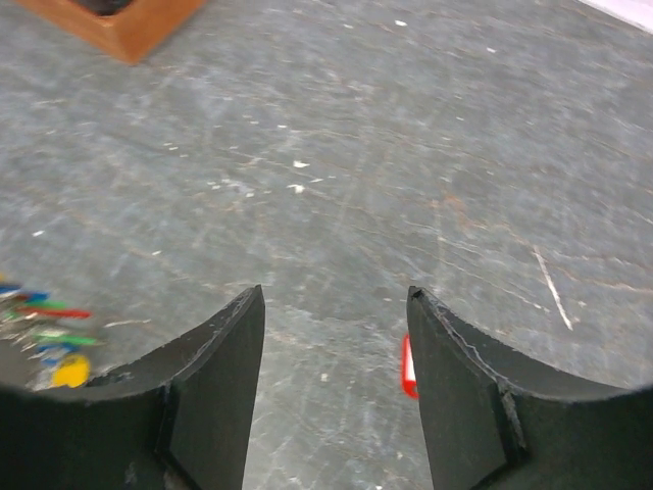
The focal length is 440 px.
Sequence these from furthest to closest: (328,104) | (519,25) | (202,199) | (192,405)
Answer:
1. (519,25)
2. (328,104)
3. (202,199)
4. (192,405)

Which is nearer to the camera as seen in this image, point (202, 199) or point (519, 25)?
point (202, 199)

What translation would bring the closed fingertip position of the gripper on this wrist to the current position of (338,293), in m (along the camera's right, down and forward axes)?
(0.006, 0.020, 0.192)

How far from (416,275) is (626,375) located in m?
0.165

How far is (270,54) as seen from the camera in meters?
0.449

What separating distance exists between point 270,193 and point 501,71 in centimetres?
25.8

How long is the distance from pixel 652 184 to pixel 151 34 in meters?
0.492

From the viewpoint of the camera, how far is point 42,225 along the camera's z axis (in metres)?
0.378

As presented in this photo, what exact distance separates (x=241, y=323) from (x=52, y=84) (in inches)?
17.79

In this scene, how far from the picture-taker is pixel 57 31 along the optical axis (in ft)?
1.561

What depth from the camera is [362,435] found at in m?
0.299

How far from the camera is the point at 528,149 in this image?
0.389 metres

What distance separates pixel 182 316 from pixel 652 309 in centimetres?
35.8

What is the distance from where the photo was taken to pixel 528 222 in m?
0.359

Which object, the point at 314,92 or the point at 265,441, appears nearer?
the point at 265,441

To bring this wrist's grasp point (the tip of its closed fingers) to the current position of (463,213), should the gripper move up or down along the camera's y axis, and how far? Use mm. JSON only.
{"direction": "up", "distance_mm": 43}

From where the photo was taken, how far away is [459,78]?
1.399 feet

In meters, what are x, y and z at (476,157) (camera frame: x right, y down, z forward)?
(0.134, -0.077, 0.387)

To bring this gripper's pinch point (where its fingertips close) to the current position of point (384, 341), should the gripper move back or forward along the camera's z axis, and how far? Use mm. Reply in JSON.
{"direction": "forward", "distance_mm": 175}

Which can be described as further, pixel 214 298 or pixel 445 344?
pixel 214 298

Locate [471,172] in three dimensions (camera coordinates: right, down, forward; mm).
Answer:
(127, -64, 381)

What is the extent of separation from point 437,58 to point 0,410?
0.468 metres

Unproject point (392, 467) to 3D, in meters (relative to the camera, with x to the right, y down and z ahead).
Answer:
(0.044, 0.148, 0.290)

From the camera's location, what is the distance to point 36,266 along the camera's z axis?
36.2cm

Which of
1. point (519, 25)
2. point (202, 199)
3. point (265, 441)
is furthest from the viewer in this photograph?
point (519, 25)

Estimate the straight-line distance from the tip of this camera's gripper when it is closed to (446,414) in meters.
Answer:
0.061

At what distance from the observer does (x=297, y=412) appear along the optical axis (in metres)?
0.307
